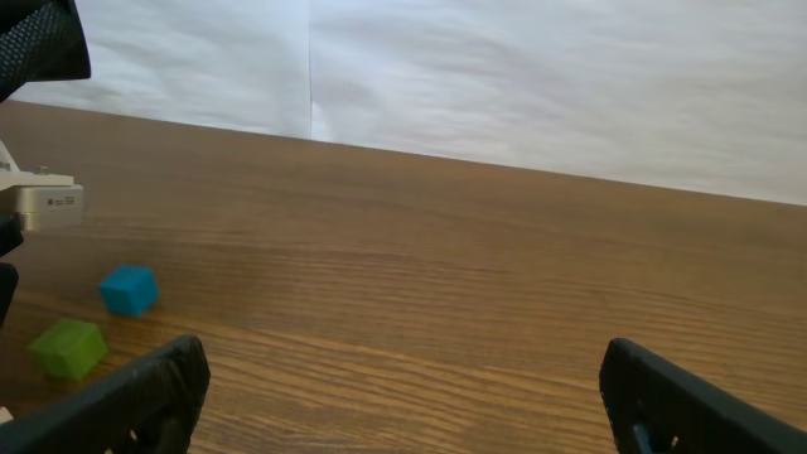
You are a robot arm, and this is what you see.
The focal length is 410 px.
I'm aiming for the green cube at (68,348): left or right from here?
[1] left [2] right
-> [1]
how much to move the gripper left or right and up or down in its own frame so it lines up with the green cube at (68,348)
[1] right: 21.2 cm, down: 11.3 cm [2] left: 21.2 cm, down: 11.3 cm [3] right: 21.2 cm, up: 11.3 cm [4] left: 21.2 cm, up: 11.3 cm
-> [2]
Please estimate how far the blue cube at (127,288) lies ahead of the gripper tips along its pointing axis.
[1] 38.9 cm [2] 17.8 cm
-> [2]
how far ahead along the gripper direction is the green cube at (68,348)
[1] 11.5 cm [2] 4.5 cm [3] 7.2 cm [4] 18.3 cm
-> [1]
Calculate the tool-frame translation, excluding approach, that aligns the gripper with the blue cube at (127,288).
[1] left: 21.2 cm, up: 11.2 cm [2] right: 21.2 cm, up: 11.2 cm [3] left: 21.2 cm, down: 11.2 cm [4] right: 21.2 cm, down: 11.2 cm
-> [3]
